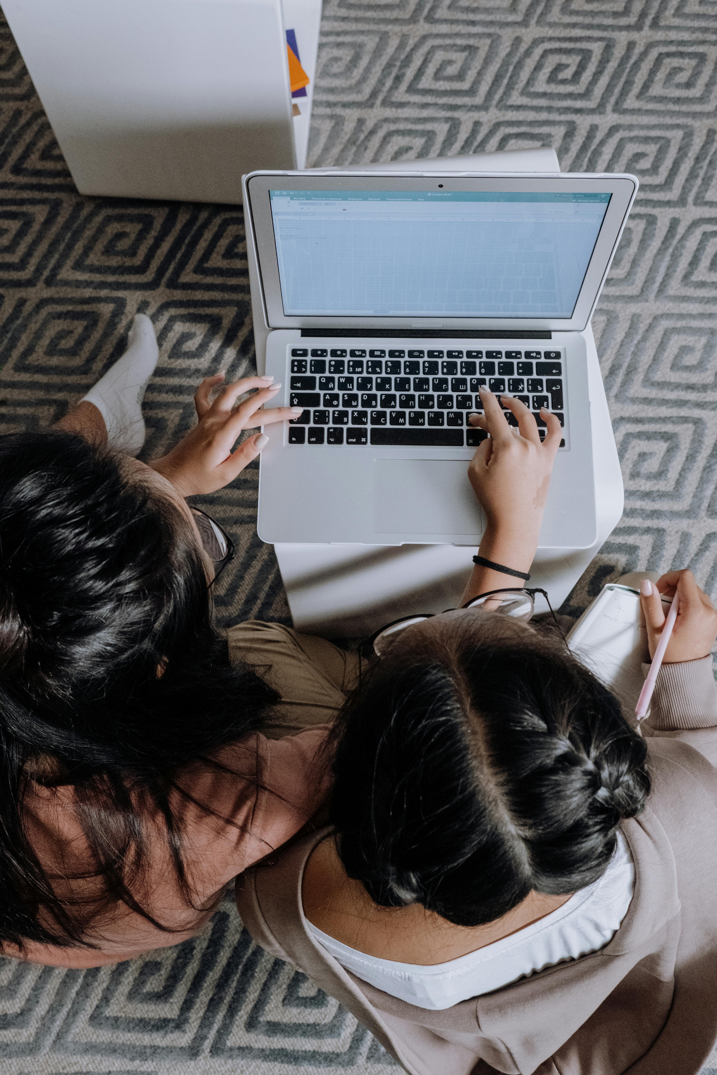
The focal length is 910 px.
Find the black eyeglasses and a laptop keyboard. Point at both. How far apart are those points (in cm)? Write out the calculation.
Black eyeglasses: pixel (487, 600), depth ≈ 73.0 cm
Laptop keyboard: pixel (413, 392), depth ≈ 80.2 cm
Difference across the image ≈ 18.7 cm
Depth difference = 80.2 - 73.0 = 7.2 cm
Total distance = √(difference across the image² + depth difference²) = √(18.7² + 7.2²) = 20.0 cm
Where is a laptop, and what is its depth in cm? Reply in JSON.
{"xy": [425, 342], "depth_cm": 80.8}
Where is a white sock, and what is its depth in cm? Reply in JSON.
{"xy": [127, 388], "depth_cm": 109.3}
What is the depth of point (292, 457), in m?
0.790
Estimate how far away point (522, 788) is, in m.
0.510
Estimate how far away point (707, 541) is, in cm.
110.0
